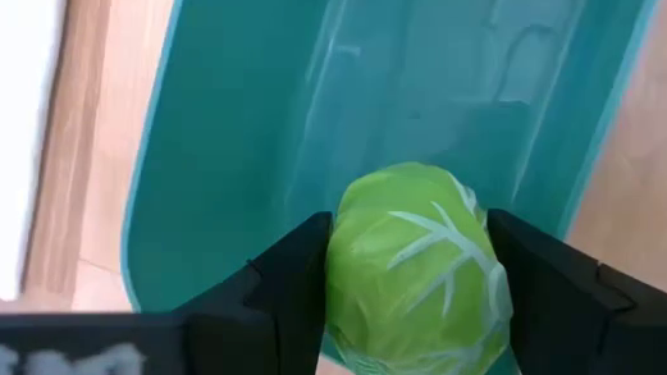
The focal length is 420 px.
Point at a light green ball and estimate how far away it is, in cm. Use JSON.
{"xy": [417, 268], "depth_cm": 7.6}
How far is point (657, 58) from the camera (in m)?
0.121
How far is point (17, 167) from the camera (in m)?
0.194
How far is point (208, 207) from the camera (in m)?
0.127
